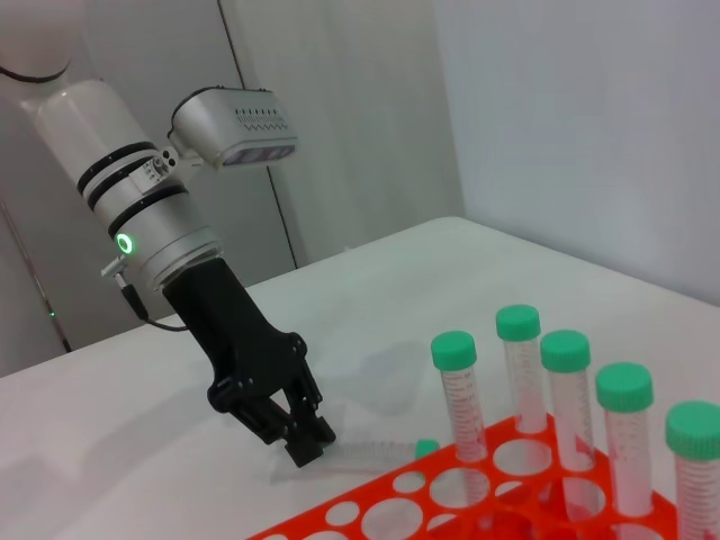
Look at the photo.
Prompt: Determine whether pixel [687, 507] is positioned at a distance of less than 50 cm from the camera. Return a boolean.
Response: True

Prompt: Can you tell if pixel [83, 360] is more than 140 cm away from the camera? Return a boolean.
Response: False

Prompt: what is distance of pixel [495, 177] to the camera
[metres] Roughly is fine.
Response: Around 0.75 m

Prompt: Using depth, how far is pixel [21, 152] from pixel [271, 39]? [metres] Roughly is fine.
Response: Around 0.50 m

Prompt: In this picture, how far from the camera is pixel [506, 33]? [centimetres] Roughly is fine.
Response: Around 64 cm

